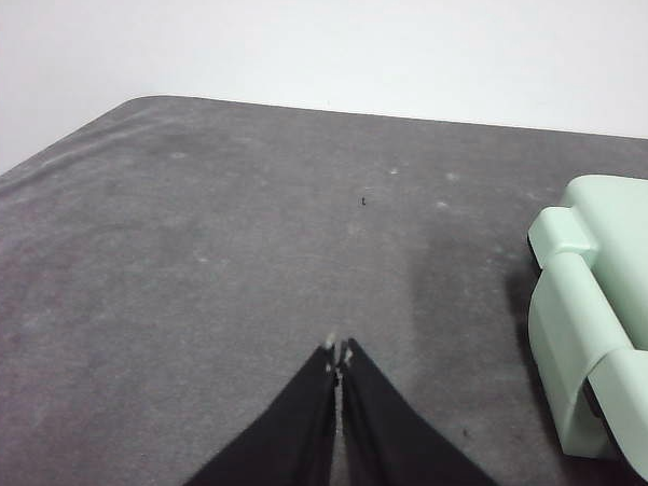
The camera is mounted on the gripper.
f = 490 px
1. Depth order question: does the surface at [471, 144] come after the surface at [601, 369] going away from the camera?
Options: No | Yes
Yes
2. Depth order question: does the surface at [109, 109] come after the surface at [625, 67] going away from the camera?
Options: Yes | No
Yes
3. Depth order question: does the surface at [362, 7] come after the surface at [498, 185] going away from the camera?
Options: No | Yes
Yes
